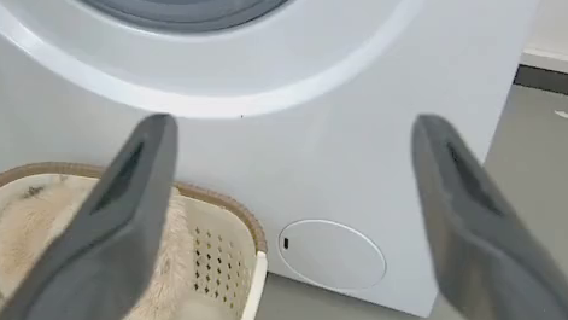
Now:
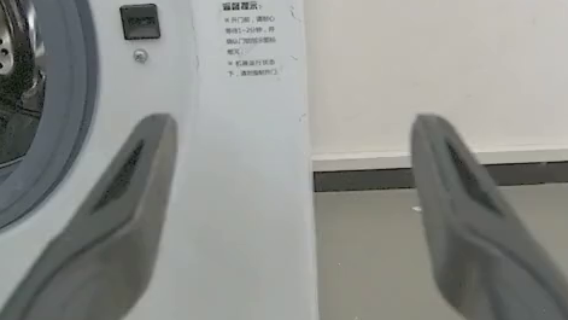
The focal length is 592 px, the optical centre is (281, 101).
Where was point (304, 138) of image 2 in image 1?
[532, 12]
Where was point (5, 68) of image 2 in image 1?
out of view
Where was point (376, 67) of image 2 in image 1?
out of view
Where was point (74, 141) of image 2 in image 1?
out of view
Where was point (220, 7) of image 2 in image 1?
out of view
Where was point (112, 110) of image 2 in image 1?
out of view
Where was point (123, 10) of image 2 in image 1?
out of view
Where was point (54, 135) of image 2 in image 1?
out of view
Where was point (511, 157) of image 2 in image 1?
out of view
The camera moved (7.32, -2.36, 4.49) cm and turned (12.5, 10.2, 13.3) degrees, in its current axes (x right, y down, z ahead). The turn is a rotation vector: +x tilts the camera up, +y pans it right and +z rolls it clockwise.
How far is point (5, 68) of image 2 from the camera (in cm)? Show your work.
In image 1: out of view, so can't triangulate
Estimated depth ≈ 77.3 cm
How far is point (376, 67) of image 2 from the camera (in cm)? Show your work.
In image 1: out of view, so can't triangulate
Estimated depth ≈ 88.2 cm
